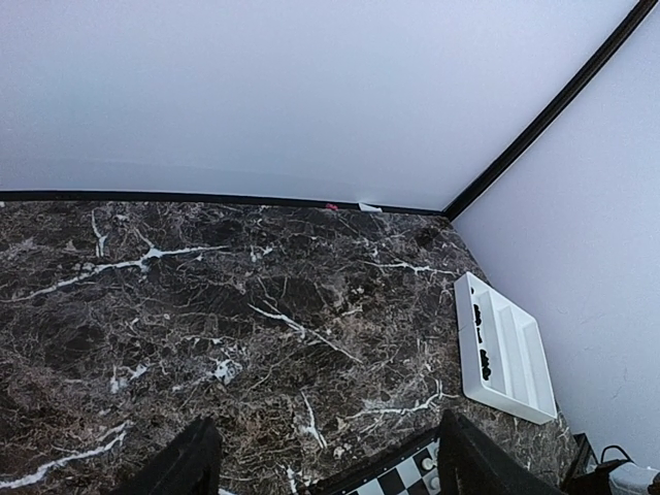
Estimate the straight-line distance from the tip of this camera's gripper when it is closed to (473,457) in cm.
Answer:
4.1

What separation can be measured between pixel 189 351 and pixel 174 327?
3.1 cm

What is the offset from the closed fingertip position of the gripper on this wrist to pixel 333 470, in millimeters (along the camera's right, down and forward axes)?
(11, 190, 246)

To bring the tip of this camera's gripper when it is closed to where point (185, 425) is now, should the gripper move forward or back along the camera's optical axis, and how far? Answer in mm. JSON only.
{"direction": "forward", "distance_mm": 202}

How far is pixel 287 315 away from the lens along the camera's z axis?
446 millimetres

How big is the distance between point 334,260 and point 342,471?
317 millimetres

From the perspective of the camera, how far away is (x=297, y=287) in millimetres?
484

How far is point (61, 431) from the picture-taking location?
224 mm

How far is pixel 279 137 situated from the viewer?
50.2 cm

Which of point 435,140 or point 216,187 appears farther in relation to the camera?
point 435,140

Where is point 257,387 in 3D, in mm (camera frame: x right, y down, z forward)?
(-70, 150, 362)

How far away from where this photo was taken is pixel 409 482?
0.352 metres

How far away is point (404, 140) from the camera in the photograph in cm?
63.0

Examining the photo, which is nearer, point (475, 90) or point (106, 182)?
point (106, 182)

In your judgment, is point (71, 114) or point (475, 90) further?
point (475, 90)

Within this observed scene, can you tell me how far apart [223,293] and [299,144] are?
258 mm

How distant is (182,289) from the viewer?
38.7cm

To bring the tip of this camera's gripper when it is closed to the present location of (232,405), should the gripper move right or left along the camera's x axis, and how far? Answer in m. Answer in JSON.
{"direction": "left", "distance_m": 0.094}

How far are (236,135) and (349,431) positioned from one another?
40.9 centimetres

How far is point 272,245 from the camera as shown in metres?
0.508

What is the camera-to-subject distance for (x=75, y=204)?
1.202 feet

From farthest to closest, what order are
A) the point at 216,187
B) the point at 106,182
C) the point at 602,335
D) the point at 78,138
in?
the point at 602,335 > the point at 216,187 > the point at 106,182 > the point at 78,138

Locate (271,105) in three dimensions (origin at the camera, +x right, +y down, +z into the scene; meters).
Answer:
(-0.066, -0.192, 0.445)

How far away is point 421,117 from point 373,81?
14.9 cm

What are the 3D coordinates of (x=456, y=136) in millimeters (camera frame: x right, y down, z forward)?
(284, -236, 683)

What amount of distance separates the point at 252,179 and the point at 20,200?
34.9 centimetres

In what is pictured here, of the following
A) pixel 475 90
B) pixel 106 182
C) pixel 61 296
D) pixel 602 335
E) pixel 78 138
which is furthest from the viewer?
pixel 602 335
